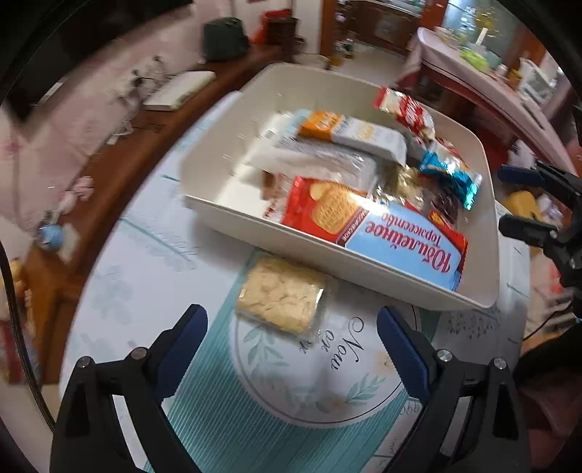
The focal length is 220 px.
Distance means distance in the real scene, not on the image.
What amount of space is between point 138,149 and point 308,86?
30.81 inches

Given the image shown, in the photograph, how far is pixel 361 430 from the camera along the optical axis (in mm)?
167

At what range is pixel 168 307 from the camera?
21.1 cm

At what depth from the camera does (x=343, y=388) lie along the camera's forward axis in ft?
0.607

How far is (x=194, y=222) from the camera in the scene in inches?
9.69

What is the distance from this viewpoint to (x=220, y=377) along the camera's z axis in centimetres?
18.8

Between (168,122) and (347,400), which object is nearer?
(347,400)

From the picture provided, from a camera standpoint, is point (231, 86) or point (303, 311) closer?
point (303, 311)

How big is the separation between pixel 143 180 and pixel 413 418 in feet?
3.394

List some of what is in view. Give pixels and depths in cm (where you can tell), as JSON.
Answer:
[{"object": "patterned tablecloth", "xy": [153, 262], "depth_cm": 22.9}, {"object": "round printed placemat", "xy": [327, 386], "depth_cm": 18.6}, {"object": "clear-wrapped pale crumbly bar", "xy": [282, 297]}]

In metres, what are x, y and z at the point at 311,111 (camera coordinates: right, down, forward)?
(0.031, -0.198, 0.285)

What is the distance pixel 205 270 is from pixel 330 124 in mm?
211

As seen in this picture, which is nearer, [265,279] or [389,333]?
[389,333]

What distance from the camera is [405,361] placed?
7.5 cm

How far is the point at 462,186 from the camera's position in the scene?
7.51 inches

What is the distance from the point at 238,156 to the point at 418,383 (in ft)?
0.892

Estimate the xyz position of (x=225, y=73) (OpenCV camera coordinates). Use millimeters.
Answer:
(-343, -918, 887)

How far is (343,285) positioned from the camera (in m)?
0.221
